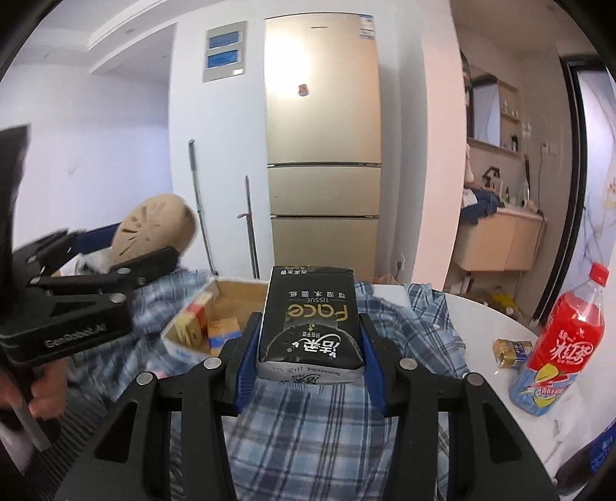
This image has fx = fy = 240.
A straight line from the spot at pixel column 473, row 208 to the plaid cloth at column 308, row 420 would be 1317 millimetres long.
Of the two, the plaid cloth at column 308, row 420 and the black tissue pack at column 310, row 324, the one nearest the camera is the black tissue pack.
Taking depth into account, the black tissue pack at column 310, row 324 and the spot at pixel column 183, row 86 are 2015 millimetres apart.
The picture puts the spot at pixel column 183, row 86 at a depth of 1275 millimetres.
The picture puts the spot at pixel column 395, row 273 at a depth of 1600 millimetres.
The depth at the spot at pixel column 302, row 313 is 110 millimetres.
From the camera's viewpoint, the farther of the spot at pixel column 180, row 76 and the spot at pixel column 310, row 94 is the spot at pixel column 180, row 76.
